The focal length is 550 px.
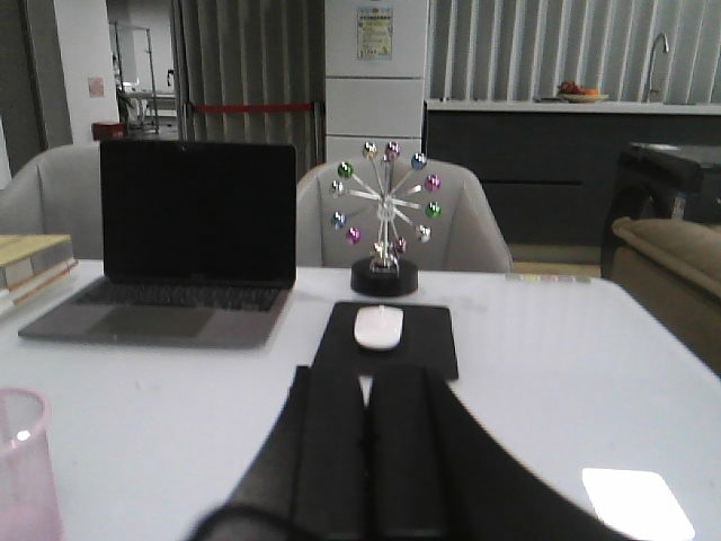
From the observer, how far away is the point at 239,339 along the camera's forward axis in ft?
2.18

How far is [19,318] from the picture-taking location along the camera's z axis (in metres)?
0.74

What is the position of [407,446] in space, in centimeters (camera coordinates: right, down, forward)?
(0.8, 3.1, 9.1)

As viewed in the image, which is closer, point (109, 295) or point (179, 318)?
point (179, 318)

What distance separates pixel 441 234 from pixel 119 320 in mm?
591

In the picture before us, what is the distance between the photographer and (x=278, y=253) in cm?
84.7

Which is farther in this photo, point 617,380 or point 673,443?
point 617,380

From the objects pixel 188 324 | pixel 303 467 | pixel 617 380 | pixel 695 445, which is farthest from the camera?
pixel 188 324

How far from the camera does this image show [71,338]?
0.67 m

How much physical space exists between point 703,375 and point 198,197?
0.70m

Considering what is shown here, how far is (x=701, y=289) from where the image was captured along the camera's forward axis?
1291 mm

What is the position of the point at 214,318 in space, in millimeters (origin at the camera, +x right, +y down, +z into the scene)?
(-184, 79, 720)

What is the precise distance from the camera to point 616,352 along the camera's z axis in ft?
2.18

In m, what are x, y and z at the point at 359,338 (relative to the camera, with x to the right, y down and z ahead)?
(0.004, 0.096, 0.653)

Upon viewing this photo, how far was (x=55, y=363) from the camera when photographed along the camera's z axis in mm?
622

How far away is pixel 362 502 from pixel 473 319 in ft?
2.28

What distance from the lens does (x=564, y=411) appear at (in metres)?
0.54

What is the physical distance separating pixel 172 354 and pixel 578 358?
47.0 centimetres

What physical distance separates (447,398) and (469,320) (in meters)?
0.66

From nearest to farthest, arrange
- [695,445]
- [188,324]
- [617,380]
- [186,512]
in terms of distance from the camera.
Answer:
1. [186,512]
2. [695,445]
3. [617,380]
4. [188,324]

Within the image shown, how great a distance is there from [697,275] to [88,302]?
4.224 feet

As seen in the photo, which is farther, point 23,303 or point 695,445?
point 23,303

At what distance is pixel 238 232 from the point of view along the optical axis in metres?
0.85
